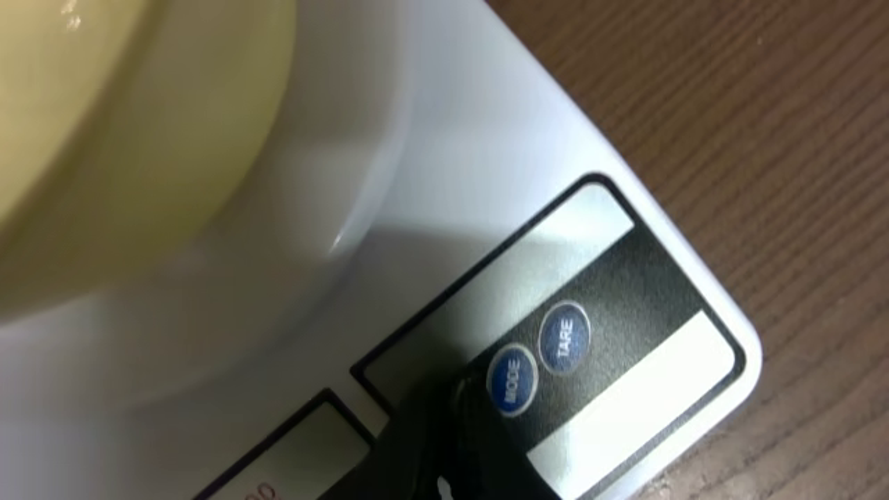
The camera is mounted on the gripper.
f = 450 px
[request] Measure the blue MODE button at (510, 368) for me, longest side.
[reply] 0.015 m
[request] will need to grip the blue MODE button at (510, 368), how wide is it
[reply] 0.010 m
